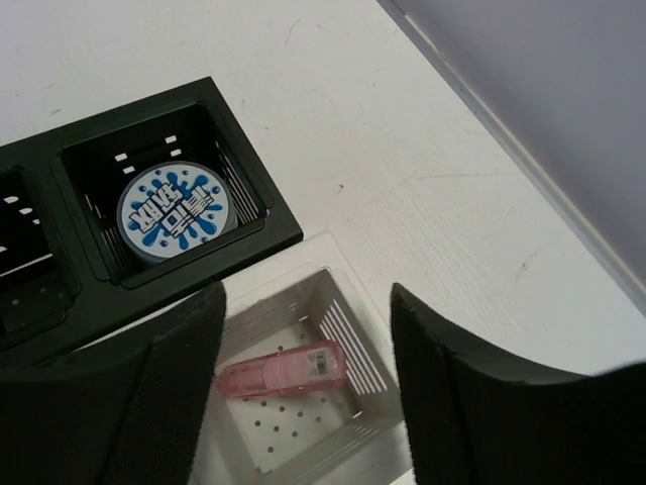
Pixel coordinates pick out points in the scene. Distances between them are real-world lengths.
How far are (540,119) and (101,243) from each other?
1.281 feet

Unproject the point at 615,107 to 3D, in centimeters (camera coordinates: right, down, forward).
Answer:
(23.5, -11.3, 31.4)

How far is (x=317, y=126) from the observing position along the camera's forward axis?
37.1 cm

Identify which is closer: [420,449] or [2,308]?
[420,449]

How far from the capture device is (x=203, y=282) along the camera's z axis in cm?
17.6

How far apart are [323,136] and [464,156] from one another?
0.137 meters

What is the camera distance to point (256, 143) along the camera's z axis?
14.01 inches

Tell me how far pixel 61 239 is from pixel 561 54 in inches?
15.38

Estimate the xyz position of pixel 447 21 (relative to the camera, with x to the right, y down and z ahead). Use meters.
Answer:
(0.135, -0.246, 0.424)

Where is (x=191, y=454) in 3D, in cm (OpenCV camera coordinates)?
(-3.8, 5.9, 11.2)

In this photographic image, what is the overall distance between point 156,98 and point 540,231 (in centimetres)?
33.0

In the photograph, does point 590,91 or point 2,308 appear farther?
point 590,91

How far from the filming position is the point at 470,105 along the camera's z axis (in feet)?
1.346

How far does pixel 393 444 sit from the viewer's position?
15.9cm

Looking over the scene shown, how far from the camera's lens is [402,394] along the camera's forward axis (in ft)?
0.412

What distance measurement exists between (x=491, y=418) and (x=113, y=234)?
0.208 m

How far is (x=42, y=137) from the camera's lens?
0.622 ft

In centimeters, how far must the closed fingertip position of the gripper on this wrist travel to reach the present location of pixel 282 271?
3.4

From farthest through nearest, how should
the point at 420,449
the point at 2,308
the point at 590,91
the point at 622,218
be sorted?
the point at 622,218 > the point at 590,91 > the point at 2,308 > the point at 420,449

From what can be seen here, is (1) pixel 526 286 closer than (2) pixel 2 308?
No

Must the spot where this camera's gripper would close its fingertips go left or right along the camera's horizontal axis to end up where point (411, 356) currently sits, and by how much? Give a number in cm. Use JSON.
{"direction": "right", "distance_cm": 3.1}

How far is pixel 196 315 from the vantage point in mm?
115

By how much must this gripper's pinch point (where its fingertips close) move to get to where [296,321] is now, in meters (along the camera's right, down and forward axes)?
(-0.012, 0.033, 0.117)

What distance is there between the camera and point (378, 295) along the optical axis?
317mm

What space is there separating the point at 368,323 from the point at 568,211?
1.001ft

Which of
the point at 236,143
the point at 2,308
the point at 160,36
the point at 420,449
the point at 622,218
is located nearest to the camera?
the point at 420,449

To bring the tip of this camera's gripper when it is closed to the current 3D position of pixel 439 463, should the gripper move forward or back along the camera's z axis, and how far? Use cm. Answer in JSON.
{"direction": "back", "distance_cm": 6.3}
